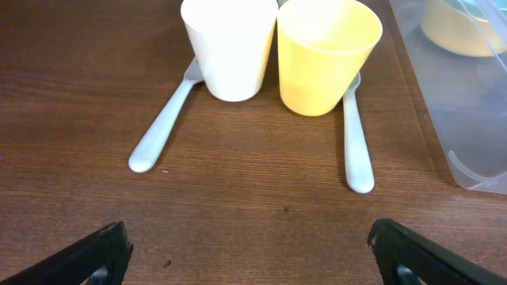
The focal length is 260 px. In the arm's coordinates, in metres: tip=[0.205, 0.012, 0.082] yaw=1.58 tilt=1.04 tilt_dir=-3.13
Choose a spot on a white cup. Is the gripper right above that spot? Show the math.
White cup: pixel (226, 23)
Spot straight below the gripper: (251, 270)
Gap right in the image: about -0.024 m
Gap up in the image: about 0.182 m
Image right, in the arm's axes = (cos(yaw), sin(yaw)) = (cos(1.58), sin(1.58)) = (-0.009, 1.000)
Image up, in the arm's axes = (-sin(yaw), cos(yaw)) = (-1.000, -0.009)
Move = gap right * image right + gap up * image up = -0.024 * (-0.009, 1.000) + 0.182 * (-1.000, -0.009) = (-0.182, -0.026) m
Goal = tip + move = (0.205, 0.012) + (-0.182, -0.026) = (0.023, -0.014) m
Distance to move = sqrt((-0.182)^2 + (-0.026)^2) = 0.184 m
Lined up (within 0.02 m)? 0.184 >= 0.02, so no
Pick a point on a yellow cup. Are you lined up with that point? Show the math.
Yellow cup: pixel (329, 28)
Spot straight below the gripper: (251, 270)
Gap right in the image: about 0.066 m
Gap up in the image: about 0.182 m
Image right, in the arm's axes = (cos(yaw), sin(yaw)) = (cos(1.58), sin(1.58)) = (-0.009, 1.000)
Image up, in the arm's axes = (-sin(yaw), cos(yaw)) = (-1.000, -0.009)
Move = gap right * image right + gap up * image up = 0.066 * (-0.009, 1.000) + 0.182 * (-1.000, -0.009) = (-0.183, 0.064) m
Goal = tip + move = (0.205, 0.012) + (-0.183, 0.064) = (0.022, 0.076) m
Distance to move = sqrt((-0.183)^2 + 0.064^2) = 0.194 m
Lined up (within 0.02 m)? 0.194 >= 0.02, so no
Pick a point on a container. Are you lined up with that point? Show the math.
Container: pixel (453, 30)
Spot straight below the gripper: (251, 270)
Gap right in the image: about 0.209 m
Gap up in the image: about 0.225 m
Image right, in the arm's axes = (cos(yaw), sin(yaw)) = (cos(1.58), sin(1.58)) = (-0.009, 1.000)
Image up, in the arm's axes = (-sin(yaw), cos(yaw)) = (-1.000, -0.009)
Move = gap right * image right + gap up * image up = 0.209 * (-0.009, 1.000) + 0.225 * (-1.000, -0.009) = (-0.227, 0.207) m
Goal = tip + move = (0.205, 0.012) + (-0.227, 0.207) = (-0.022, 0.219) m
Distance to move = sqrt((-0.227)^2 + 0.207^2) = 0.307 m
Lined up (within 0.02 m)? 0.307 >= 0.02, so no
